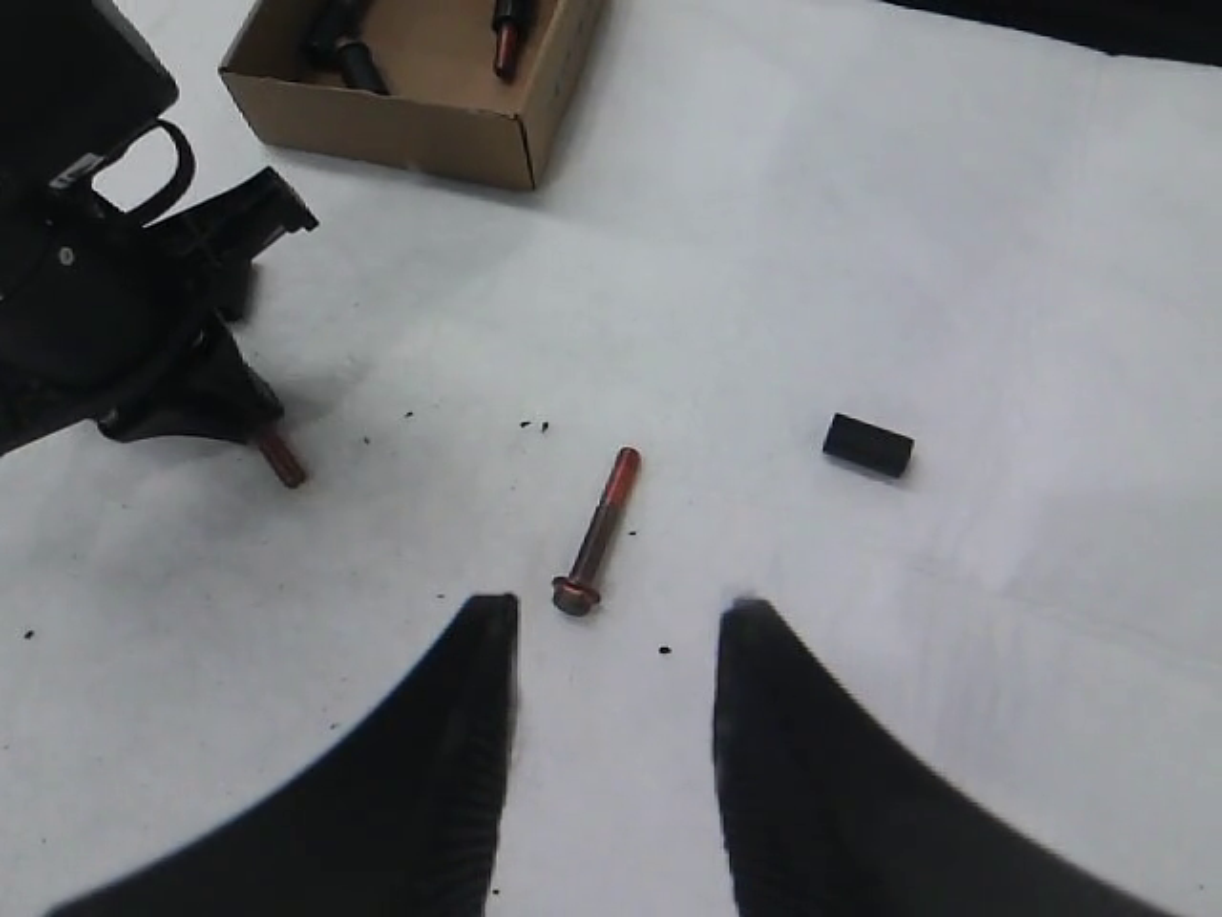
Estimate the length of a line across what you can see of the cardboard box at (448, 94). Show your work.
Real size: about 16.3 cm
Edge pixels: (231, 94), (571, 94)
Size in the image = 571 - 231 = 340 px
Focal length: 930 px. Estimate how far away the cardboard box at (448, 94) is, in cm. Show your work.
Distance = focal length * real size / size in the image = 930 * 16.3 / 340 = 44.6 cm
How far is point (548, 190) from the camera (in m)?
0.467
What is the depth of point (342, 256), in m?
0.456
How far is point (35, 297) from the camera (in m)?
0.285
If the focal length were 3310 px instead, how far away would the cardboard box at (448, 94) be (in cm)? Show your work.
Distance = focal length * real size / size in the image = 3310 * 16.3 / 340 = 158.7 cm
